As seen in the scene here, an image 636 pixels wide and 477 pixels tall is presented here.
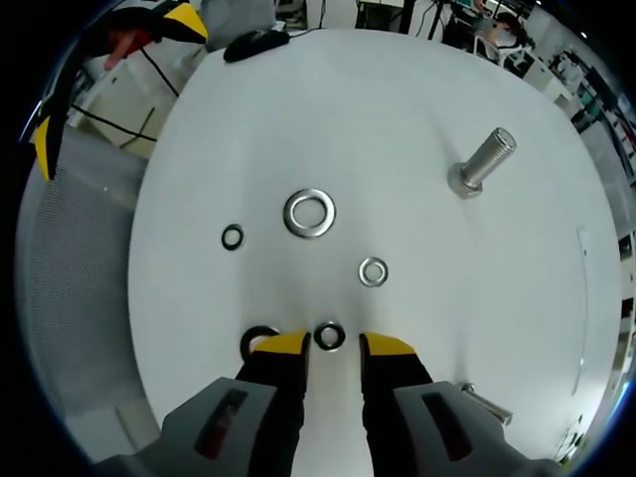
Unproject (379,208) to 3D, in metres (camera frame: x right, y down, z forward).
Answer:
(0.036, -0.024, 0.140)

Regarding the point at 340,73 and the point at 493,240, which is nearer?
the point at 493,240

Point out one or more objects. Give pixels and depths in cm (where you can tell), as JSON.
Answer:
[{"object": "small washer", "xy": [328, 335], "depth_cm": 12.0}, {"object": "large washer", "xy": [256, 341]}, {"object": "thin bolt", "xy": [485, 401]}]

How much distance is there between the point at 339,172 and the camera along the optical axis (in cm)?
14.8

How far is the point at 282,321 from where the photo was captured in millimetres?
123

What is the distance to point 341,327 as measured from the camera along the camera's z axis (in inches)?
4.77

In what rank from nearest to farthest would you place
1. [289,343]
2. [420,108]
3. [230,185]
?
1. [289,343]
2. [230,185]
3. [420,108]

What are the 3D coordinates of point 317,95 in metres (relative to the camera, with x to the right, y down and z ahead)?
(-0.008, -0.146, 0.173)

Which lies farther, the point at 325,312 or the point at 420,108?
the point at 420,108

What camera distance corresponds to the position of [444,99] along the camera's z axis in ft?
0.579

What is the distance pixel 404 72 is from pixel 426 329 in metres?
0.287

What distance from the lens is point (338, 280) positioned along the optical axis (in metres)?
0.129

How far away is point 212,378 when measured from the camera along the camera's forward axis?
0.111 metres

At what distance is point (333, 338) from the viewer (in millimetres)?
120

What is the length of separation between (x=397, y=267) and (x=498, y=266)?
92 millimetres

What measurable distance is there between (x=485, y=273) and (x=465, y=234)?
1.39 inches

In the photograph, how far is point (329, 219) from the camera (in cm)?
13.8

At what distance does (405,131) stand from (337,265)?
0.133 meters
